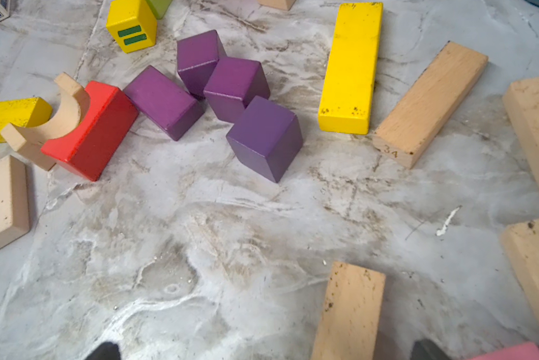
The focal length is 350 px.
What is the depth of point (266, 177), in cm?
20.7
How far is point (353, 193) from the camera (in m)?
0.193
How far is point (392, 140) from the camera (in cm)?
18.6
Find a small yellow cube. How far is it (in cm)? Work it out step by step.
Position in the image: (130, 23)
Edge pixels: (108, 30), (154, 16)
Size in pixels = sqrt((154 - 108)**2 + (30 - 16)**2) = 48 px
Real size ~ 3.8 cm
Depth = focal length * real size / size in pixels = 350 * 3.8 / 48 = 27.7 cm
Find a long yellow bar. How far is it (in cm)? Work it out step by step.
Position in the image: (348, 88)
Edge pixels: (328, 63), (374, 69)
Size in pixels = sqrt((374 - 328)**2 + (69 - 63)**2) = 46 px
Real size ~ 2.9 cm
Depth = focal length * real size / size in pixels = 350 * 2.9 / 46 = 22.1 cm
